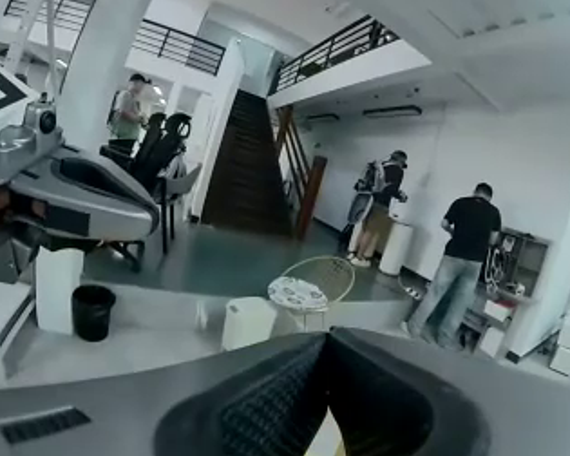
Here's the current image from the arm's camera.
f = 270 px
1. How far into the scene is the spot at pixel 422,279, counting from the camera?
About 130.5 inches
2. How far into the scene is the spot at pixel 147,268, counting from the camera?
About 77.2 inches
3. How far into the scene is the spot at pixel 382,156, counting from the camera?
About 169.0 inches
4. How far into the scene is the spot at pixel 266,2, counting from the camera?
About 219.1 inches
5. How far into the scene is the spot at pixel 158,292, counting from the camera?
About 69.1 inches
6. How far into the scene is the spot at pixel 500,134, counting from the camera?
About 97.0 inches
